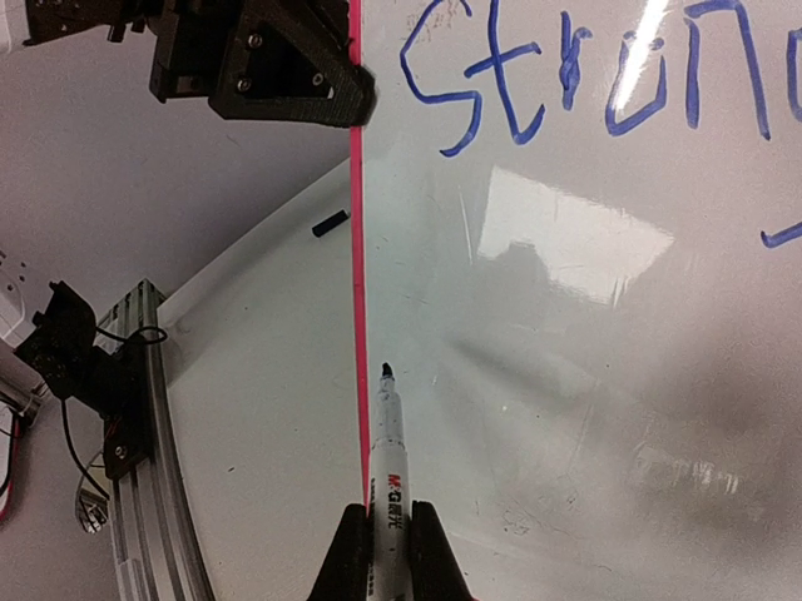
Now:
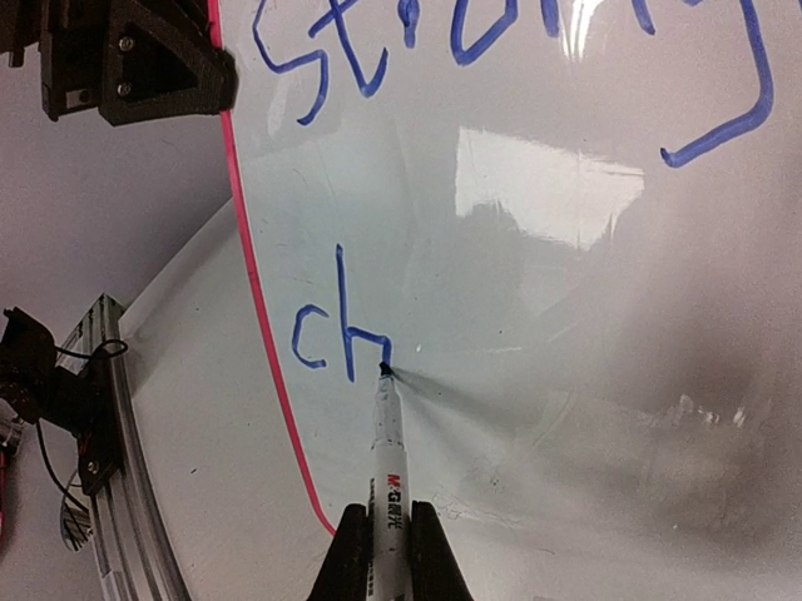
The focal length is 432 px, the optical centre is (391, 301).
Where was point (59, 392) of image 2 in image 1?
[95, 373]
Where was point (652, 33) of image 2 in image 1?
[768, 138]
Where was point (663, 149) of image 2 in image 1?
[763, 232]
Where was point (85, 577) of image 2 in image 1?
[98, 560]
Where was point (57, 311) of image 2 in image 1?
[92, 290]
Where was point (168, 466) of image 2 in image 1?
[202, 461]
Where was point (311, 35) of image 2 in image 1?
[467, 75]
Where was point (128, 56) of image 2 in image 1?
[254, 54]
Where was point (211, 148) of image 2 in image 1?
[271, 152]
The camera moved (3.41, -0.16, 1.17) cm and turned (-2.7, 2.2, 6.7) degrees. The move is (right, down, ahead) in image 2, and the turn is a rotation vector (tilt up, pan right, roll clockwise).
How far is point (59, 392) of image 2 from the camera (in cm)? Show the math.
Same point in image 1: (95, 373)
Lens distortion: too large to triangulate
Depth by eye ≈ 34.9 cm
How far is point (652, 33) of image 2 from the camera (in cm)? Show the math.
Same point in image 1: (768, 138)
Lens distortion: too large to triangulate
Depth by eye ≈ 6.4 cm
